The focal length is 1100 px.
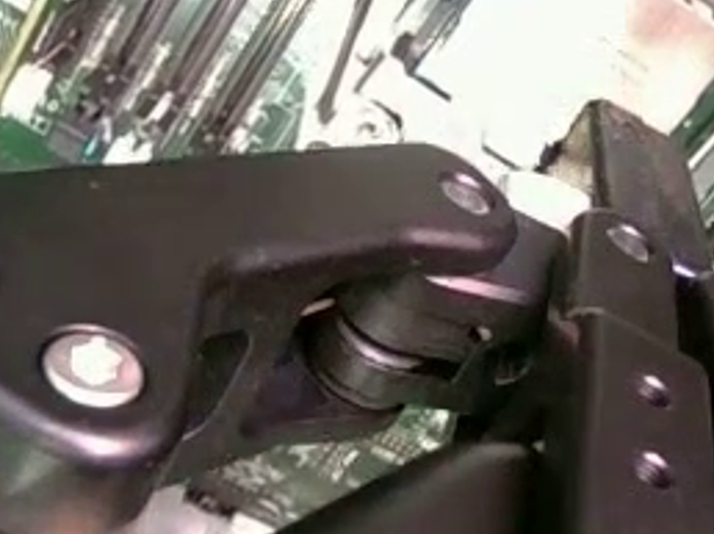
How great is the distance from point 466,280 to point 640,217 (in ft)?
0.112

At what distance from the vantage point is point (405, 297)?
11.0 centimetres

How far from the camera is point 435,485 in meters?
0.085

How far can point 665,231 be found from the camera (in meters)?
0.135

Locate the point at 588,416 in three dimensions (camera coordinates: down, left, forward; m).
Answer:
(0.012, -0.018, 0.086)

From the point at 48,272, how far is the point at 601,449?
0.140 ft

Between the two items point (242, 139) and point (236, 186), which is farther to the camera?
point (242, 139)

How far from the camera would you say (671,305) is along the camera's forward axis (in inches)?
4.51

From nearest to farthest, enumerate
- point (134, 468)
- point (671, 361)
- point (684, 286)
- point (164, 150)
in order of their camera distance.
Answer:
point (134, 468)
point (671, 361)
point (684, 286)
point (164, 150)

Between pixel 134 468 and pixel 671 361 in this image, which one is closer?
pixel 134 468

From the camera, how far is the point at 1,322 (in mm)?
77

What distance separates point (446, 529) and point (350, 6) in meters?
0.135

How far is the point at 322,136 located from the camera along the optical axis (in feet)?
0.702

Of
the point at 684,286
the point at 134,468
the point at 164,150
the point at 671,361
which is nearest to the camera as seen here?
the point at 134,468

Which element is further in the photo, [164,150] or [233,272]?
[164,150]

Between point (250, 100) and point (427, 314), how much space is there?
0.111m

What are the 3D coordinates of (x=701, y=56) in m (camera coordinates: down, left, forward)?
(-0.038, -0.061, 0.188)

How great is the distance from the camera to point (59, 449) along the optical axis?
7.1 cm

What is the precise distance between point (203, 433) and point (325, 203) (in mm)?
24

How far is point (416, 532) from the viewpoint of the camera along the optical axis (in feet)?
0.261

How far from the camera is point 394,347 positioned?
0.113m

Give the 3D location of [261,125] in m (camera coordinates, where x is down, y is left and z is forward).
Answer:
(-0.027, 0.018, 0.216)
